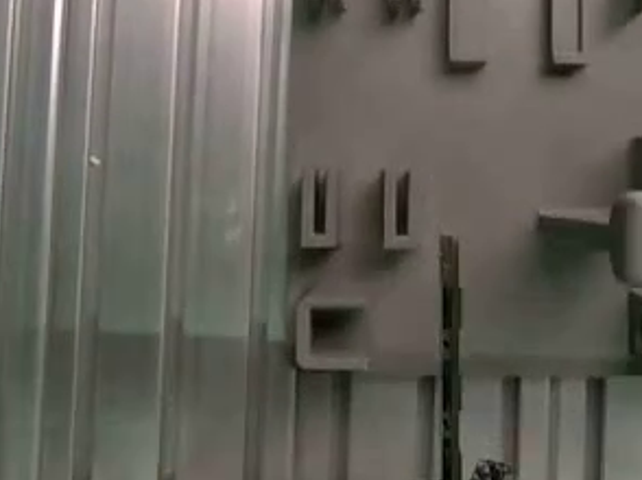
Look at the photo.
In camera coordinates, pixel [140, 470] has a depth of 419mm.
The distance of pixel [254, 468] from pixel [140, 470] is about 52mm.
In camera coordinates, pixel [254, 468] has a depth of 416mm.
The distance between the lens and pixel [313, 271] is 404mm.
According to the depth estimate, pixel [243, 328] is 412mm from the camera.
